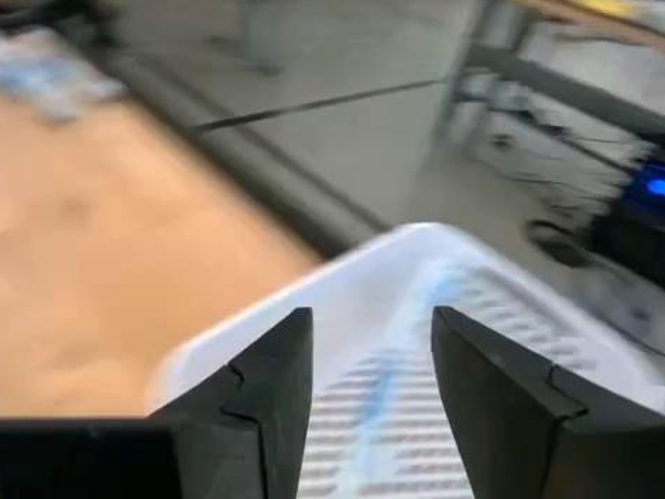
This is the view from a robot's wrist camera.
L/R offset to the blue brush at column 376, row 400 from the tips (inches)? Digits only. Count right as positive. 0.7
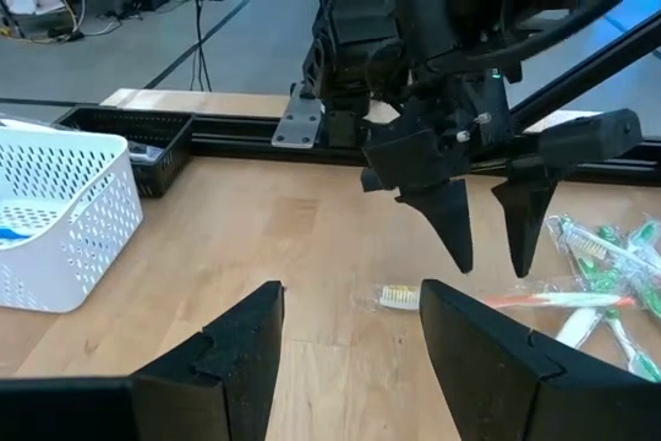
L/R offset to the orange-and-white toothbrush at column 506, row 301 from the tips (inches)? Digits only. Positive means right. 5.6
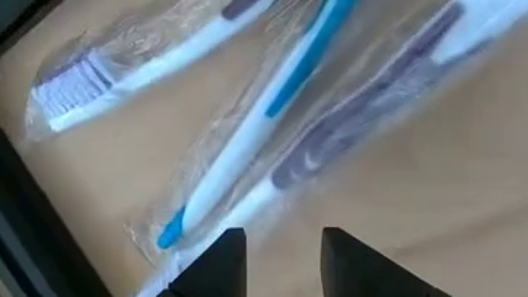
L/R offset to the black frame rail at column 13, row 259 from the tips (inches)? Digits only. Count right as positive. -3.5
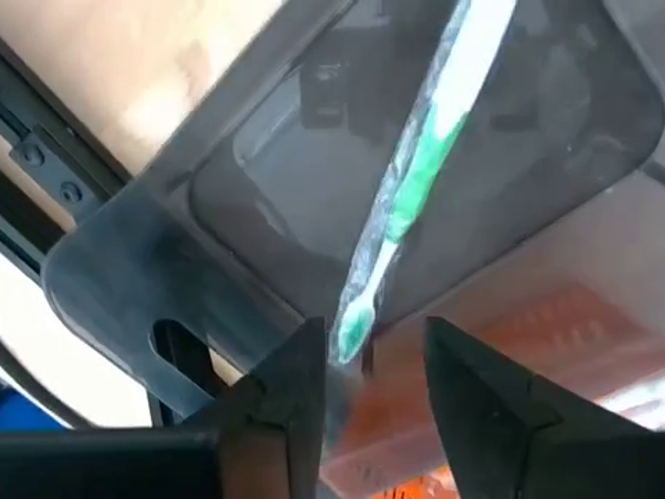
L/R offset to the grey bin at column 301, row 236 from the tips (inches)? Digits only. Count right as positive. -1.0
